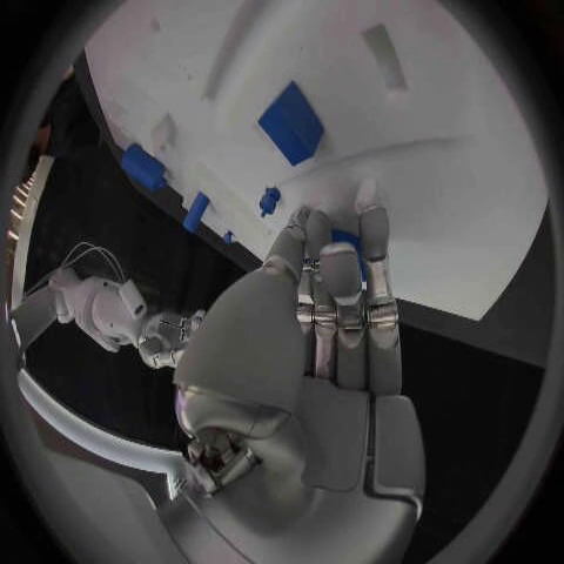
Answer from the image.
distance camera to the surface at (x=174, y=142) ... 111 millimetres
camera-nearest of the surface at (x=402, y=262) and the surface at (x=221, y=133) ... the surface at (x=221, y=133)
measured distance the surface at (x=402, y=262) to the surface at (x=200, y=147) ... 190 millimetres
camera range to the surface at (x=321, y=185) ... 94 millimetres
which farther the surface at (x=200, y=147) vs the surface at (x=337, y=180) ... the surface at (x=200, y=147)
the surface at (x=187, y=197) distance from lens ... 216 millimetres
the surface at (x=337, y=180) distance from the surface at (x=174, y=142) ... 156 millimetres
